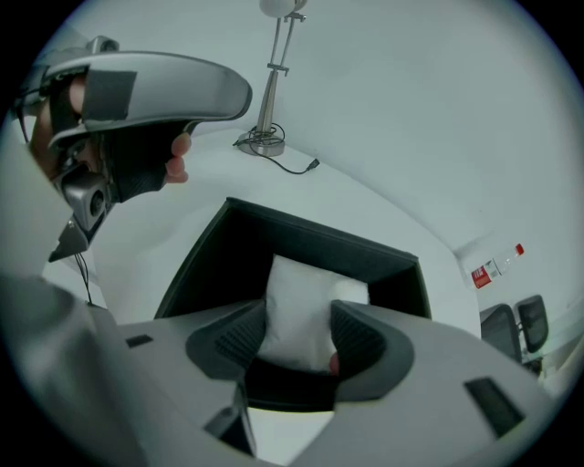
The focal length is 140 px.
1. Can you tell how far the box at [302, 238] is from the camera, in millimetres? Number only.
117
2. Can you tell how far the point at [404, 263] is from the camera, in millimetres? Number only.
116
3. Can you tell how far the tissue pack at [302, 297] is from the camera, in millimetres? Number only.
112
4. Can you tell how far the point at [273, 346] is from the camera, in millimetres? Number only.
95
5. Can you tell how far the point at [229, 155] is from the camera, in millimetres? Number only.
343
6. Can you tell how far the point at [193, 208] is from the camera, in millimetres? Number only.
213
